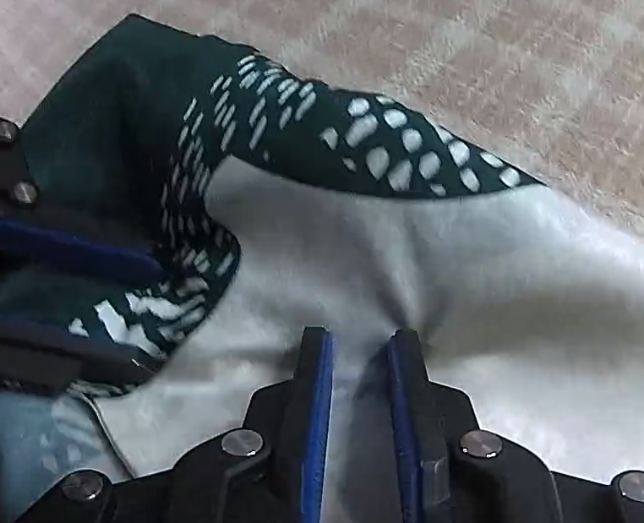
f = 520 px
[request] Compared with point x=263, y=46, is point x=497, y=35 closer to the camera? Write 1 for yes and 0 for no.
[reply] 1
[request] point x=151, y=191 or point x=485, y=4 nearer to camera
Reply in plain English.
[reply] Should be point x=151, y=191.
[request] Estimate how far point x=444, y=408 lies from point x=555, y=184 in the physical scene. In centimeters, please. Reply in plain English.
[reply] Somewhere around 7.9 cm.
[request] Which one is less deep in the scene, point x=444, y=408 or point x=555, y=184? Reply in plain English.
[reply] Point x=444, y=408 is the nearer one.
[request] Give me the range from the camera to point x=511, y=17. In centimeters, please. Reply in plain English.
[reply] Around 16.4 cm.
